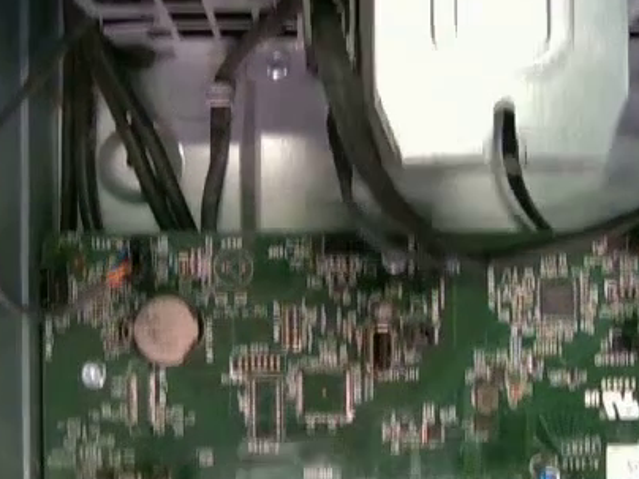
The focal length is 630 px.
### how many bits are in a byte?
eight bits

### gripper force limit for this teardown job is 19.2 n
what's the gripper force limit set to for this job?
19.2 n

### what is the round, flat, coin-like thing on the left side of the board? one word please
battery

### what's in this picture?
the inside of an electronic device, with a green circuit board below a metal panel and several black cables running across it.

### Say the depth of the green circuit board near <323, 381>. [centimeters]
19.6 centimetres.

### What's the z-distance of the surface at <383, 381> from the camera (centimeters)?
19.7 centimetres.

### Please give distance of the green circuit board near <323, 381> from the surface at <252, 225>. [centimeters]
5.7 centimetres.

